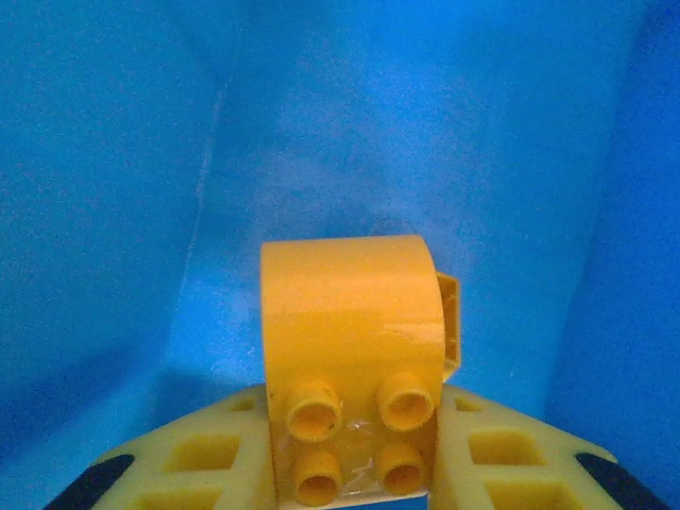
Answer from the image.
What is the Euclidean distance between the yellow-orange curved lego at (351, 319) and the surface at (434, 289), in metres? around 0.016 m
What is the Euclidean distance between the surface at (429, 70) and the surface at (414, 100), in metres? around 0.011 m
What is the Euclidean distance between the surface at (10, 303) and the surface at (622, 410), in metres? around 0.135 m
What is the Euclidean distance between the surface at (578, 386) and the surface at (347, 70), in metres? around 0.120 m
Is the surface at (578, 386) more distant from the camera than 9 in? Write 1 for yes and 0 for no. 0
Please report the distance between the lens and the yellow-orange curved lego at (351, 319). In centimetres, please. around 6.9 cm
